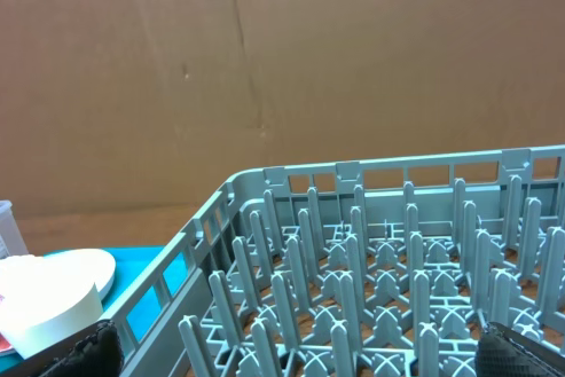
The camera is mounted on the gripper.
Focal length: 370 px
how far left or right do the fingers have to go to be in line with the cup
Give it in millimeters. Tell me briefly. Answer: Maybe 207 mm left.
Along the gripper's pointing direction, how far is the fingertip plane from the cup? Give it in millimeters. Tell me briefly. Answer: 163 mm more.
